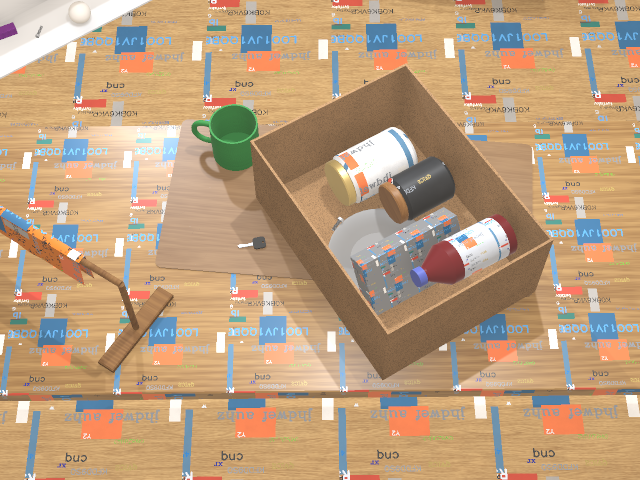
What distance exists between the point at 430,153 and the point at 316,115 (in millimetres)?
235

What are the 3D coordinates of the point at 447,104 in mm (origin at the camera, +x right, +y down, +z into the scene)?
(369, -392, 3181)

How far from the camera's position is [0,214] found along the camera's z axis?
1.70 metres

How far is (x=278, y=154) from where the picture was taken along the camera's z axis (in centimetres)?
182.8

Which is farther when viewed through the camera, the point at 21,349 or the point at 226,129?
the point at 226,129

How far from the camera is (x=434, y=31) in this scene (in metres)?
3.32

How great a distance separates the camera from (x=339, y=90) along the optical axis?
10.526ft

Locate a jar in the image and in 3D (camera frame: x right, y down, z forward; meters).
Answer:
[369, 165], at (0.082, -0.124, 1.830)

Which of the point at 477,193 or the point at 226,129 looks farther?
the point at 226,129

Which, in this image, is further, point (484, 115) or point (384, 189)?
point (484, 115)

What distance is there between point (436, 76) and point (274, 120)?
498mm

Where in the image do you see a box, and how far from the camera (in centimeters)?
(399,259), 171.8 centimeters

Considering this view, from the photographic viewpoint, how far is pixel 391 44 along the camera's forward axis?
329.3 cm

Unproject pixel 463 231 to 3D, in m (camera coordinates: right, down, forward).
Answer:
(0.225, -0.013, 1.723)

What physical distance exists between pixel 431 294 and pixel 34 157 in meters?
0.74

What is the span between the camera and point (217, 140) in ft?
6.13

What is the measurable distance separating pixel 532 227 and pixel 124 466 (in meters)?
1.36

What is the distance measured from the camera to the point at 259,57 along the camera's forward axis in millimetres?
3271

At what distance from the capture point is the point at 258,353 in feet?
5.77
